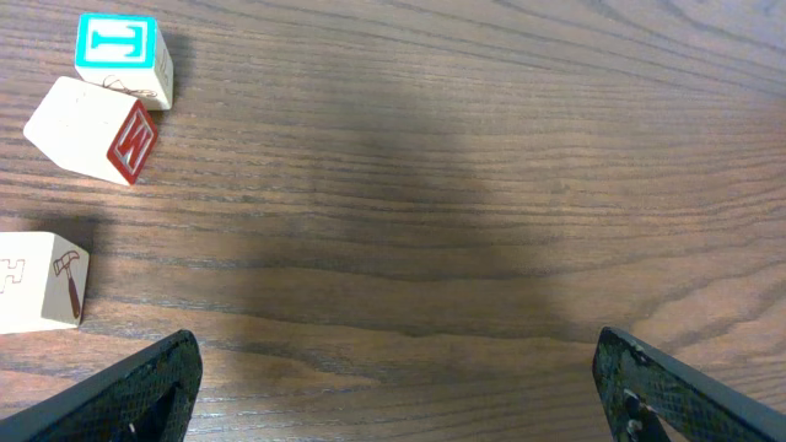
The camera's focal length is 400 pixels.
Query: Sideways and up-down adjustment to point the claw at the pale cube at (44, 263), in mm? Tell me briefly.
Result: Correction is 120 mm left and 0 mm up.
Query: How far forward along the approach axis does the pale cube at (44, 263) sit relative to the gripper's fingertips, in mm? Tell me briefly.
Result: 46 mm or so.
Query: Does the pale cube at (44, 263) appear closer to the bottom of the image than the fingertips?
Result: No.
